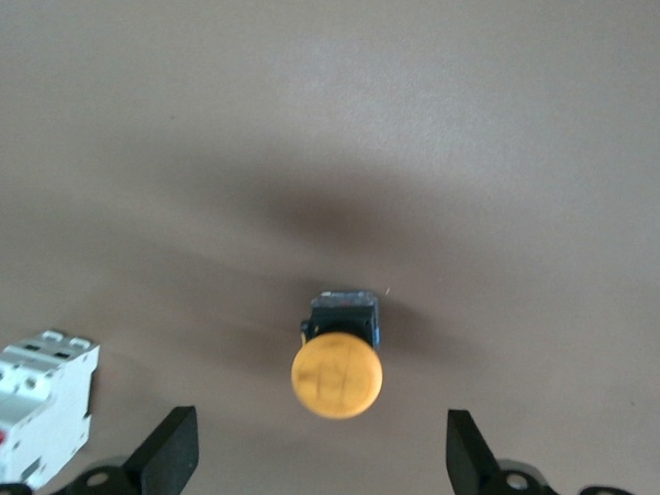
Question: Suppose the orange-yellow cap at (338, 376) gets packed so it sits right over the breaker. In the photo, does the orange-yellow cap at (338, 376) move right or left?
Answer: left

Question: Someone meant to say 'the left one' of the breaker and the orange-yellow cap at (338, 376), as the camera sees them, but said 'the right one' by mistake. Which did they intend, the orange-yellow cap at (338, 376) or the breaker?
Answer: the breaker

